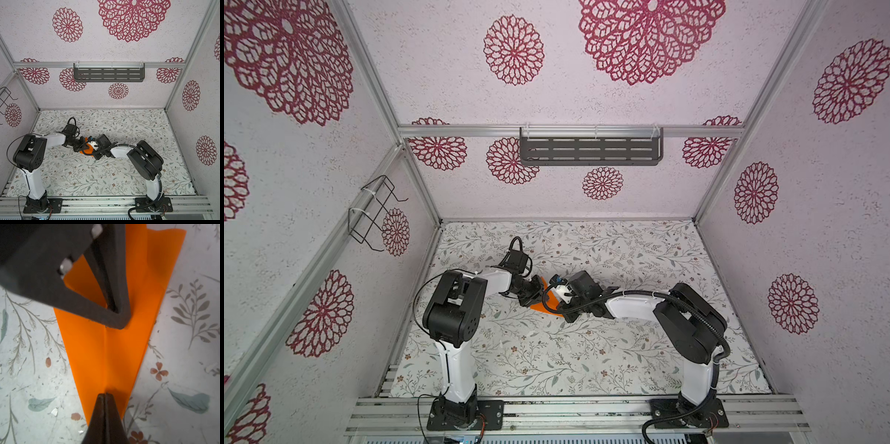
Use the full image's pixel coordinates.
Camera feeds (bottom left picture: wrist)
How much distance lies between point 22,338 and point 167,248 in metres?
0.161

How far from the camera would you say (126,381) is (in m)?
0.100

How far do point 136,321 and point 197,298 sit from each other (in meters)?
0.054

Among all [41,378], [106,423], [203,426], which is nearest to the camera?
[106,423]

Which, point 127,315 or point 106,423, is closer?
point 106,423

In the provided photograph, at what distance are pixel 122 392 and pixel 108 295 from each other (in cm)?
7.2

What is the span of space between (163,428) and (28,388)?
117 mm

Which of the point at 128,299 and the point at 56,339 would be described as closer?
the point at 128,299

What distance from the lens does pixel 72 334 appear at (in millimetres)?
113

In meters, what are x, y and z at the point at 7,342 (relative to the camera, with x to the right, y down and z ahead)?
(-0.104, 0.007, 0.121)

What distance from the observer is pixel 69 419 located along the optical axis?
0.102m

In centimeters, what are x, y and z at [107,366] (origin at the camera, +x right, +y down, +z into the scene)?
(-0.3, 2.5, 10.4)

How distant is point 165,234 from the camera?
0.383 feet

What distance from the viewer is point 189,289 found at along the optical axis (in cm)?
10.7

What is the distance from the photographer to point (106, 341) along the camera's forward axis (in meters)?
0.108

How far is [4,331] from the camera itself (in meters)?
0.124

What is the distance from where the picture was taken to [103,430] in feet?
0.211
